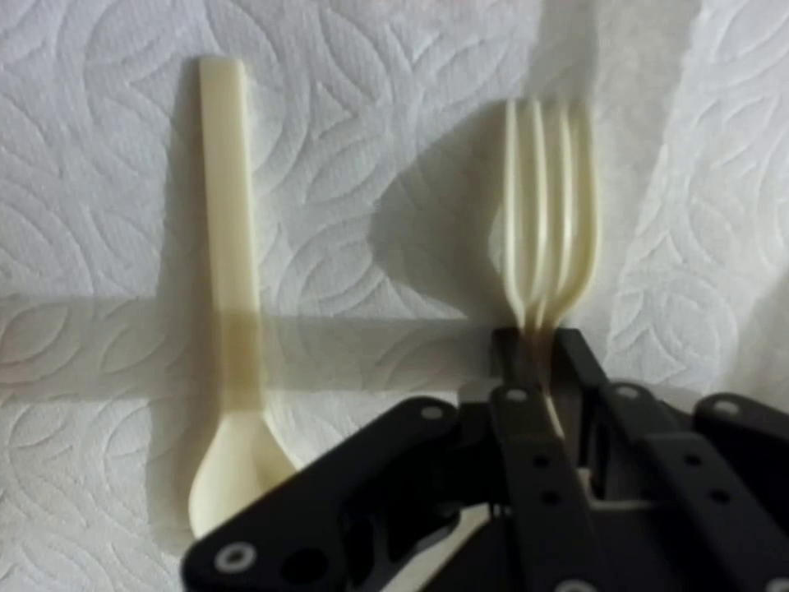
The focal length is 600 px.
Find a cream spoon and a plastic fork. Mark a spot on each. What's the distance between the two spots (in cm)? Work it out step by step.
Cream spoon: at (230, 247), depth ≈ 15.2 cm
Plastic fork: at (551, 206), depth ≈ 15.4 cm
Difference in the image plane ≈ 8.2 cm
Depth difference = 15.4 - 15.2 = 0.2 cm
Distance = sqrt(difference in the image plane^2 + depth difference^2) = sqrt(8.2^2 + 0.2^2) = 8.2 cm
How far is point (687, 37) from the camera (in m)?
0.146
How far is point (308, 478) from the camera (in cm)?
10.0
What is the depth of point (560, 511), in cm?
8.6
